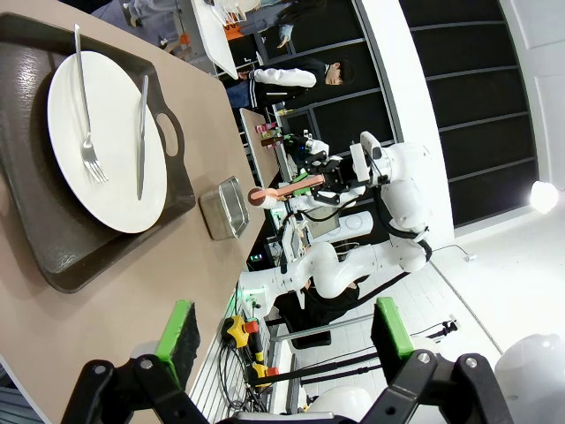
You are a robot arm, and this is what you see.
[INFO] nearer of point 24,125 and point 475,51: point 24,125
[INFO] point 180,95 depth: 2.3 ft
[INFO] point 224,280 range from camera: 2.3 ft
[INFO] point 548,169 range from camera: 12.7 ft
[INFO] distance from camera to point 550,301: 8.0 ft
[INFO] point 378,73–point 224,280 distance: 14.7 ft
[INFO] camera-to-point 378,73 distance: 13.9 ft
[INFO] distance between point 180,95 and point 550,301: 12.2 ft
